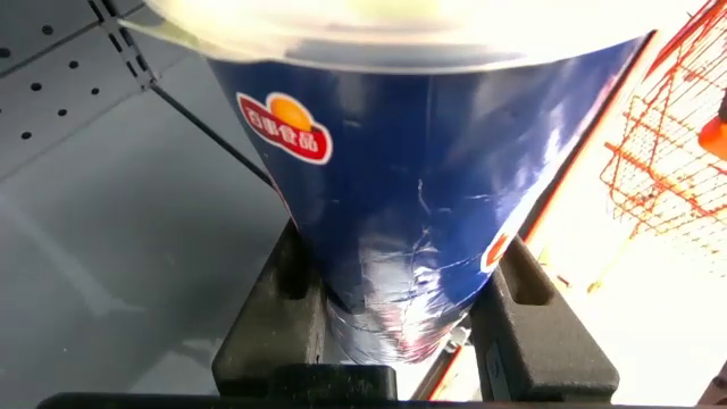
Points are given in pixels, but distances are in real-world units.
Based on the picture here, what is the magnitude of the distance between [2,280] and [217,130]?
0.482 ft

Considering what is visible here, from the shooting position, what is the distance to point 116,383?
0.615ft

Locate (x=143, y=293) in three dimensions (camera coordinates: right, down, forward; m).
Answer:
(-0.125, 0.049, 0.208)

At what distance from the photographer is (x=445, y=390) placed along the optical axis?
21.1cm

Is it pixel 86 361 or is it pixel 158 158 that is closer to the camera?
pixel 86 361

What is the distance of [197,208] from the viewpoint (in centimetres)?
23.3

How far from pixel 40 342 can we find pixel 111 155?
4.57 inches

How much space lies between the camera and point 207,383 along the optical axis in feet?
0.642

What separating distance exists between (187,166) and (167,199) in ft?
0.086

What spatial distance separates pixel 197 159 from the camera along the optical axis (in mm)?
249

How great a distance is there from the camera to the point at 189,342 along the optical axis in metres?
0.201

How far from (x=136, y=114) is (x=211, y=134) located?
0.177ft

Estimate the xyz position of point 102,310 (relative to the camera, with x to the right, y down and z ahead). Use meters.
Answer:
(-0.144, 0.057, 0.201)

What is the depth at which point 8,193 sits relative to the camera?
0.733 ft

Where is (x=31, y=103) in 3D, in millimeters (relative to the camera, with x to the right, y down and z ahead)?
(-204, -63, 225)

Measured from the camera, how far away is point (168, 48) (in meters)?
0.278

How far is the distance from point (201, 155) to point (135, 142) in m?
0.044

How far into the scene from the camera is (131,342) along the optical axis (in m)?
0.196
